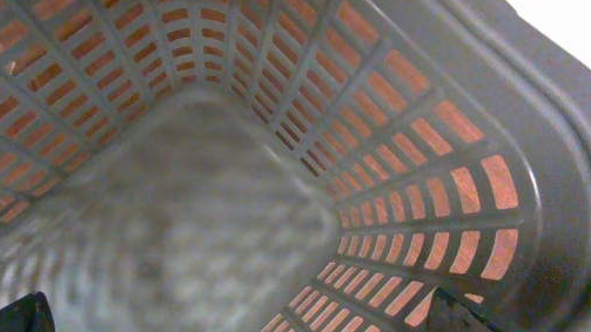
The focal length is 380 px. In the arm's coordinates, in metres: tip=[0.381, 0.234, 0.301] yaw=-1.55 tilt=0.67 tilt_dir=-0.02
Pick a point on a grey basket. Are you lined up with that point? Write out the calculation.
Grey basket: pixel (431, 116)
Where the gripper would land if lowered straight down: (232, 273)
Gap right in the image ≈ 0.100 m
Gap up in the image ≈ 0.085 m
Image right, in the arm's axes = (cos(yaw), sin(yaw)) = (cos(-1.55), sin(-1.55)) = (0.021, -1.000)
Image up, in the arm's axes = (-sin(yaw), cos(yaw)) = (1.000, 0.021)
Move = gap right * image right + gap up * image up = 0.100 * (0.021, -1.000) + 0.085 * (1.000, 0.021) = (0.087, -0.098) m
New position = tip + move = (0.381, 0.234) + (0.087, -0.098) = (0.468, 0.136) m
Length of the move = sqrt(0.087^2 + (-0.098)^2) = 0.131 m
Lined up (within 0.02 m)? 0.131 >= 0.02, so no
